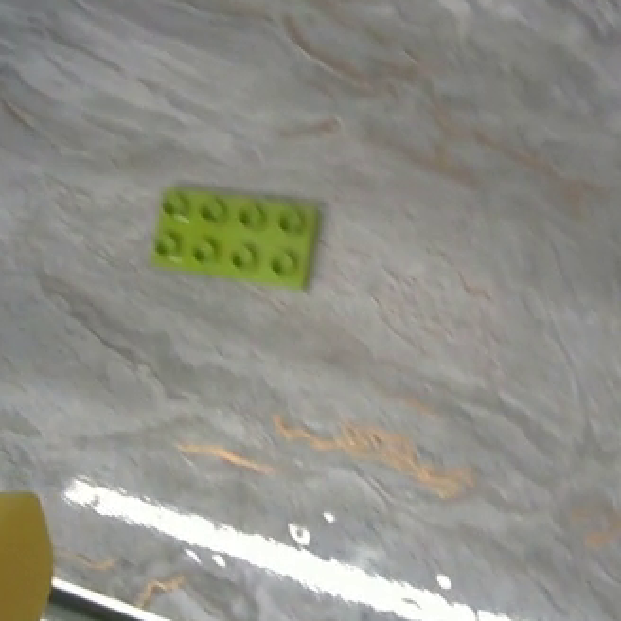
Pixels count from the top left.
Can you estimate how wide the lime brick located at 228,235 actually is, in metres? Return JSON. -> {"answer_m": 0.031}
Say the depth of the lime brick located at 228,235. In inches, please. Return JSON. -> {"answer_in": 11.2}
